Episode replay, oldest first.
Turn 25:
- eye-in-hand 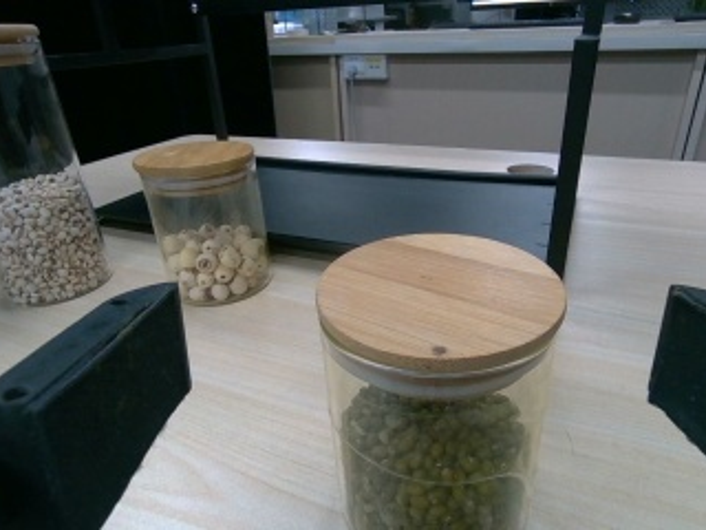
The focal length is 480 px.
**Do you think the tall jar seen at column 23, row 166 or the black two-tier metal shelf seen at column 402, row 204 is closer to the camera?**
The tall jar is closer to the camera.

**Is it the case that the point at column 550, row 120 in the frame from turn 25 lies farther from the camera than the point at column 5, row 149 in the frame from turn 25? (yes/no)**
yes

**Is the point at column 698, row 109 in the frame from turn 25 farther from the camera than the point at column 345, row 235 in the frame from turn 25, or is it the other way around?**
Farther: the point at column 698, row 109 in the frame from turn 25

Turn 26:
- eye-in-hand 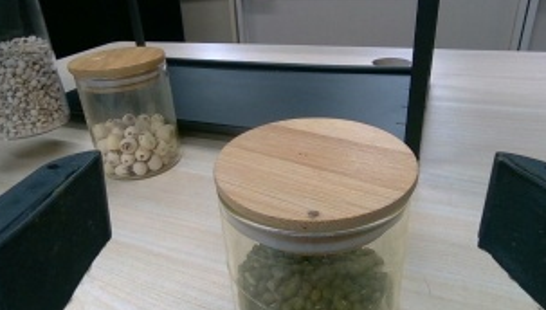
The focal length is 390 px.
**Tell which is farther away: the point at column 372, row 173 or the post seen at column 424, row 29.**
I'd go with the post seen at column 424, row 29.

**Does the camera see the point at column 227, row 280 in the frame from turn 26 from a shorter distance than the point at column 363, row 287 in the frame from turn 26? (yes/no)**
no

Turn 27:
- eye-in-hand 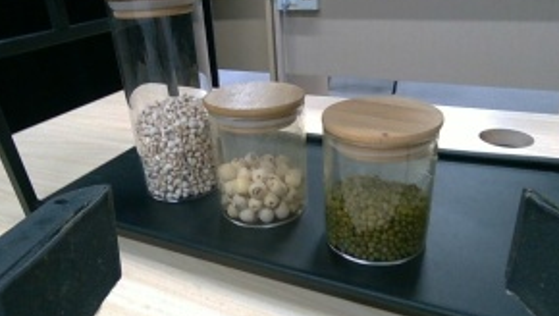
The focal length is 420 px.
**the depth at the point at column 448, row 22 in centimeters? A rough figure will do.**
162 centimeters, roughly.

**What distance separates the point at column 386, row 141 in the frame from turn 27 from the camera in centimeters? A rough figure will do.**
It's 23 centimeters away.

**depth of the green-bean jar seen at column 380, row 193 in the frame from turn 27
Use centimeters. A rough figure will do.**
About 24 centimeters.

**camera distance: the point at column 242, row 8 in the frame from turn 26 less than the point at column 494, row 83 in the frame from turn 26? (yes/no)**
no

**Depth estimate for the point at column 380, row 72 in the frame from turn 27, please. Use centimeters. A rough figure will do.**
Maybe 180 centimeters.

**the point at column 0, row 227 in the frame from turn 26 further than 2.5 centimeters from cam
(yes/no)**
yes

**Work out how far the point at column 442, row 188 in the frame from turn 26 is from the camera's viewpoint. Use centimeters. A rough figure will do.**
Its depth is about 27 centimeters.

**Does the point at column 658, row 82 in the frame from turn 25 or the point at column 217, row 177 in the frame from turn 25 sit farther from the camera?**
Farther: the point at column 658, row 82 in the frame from turn 25

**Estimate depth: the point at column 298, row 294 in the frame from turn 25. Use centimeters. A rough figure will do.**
Depth: 31 centimeters.

